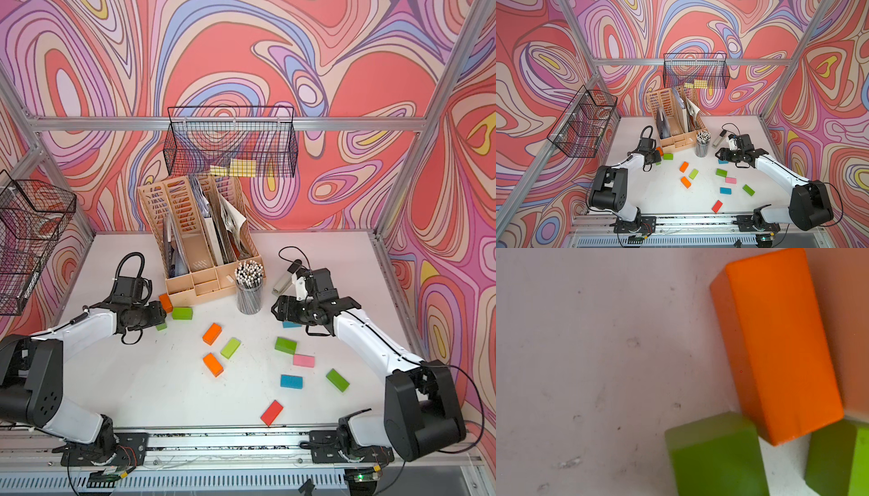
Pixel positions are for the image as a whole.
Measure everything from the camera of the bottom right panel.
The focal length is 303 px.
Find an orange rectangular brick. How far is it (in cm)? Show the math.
Location: (777, 346)
Edges: (754, 257), (799, 436)
Size in the image = √((799 - 754)² + (436 - 257)²) = 185 px
Actual size ≈ 5.9 cm
Depth = focal length × actual size / size in the image = 303 × 5.9 / 185 = 9.7 cm
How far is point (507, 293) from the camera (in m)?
0.107
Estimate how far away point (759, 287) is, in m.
0.100
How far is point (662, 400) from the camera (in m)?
0.121
